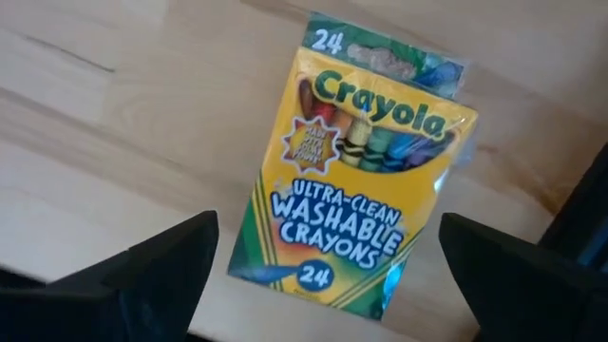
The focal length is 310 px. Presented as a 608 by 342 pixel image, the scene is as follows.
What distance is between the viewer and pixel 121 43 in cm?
12.0

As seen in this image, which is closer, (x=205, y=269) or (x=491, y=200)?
(x=205, y=269)

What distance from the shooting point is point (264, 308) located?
151mm

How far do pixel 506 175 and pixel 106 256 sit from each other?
18.7 centimetres

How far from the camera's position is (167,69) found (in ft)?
0.40

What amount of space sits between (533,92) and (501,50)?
0.074 ft

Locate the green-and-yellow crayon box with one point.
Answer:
(356, 180)

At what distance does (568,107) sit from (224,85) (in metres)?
0.14

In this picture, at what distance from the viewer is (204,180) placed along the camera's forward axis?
13.4cm

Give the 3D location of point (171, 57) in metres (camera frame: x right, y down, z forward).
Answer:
(-0.055, -0.046, 0.121)

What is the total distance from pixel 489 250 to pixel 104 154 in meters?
0.15

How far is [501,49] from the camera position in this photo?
0.12 metres

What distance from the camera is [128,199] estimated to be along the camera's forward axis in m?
0.14

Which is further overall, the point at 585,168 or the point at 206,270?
the point at 585,168

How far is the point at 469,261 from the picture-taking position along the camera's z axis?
0.301ft

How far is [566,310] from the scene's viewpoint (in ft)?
0.20

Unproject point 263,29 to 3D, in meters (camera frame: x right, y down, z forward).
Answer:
(-0.017, -0.056, 0.118)
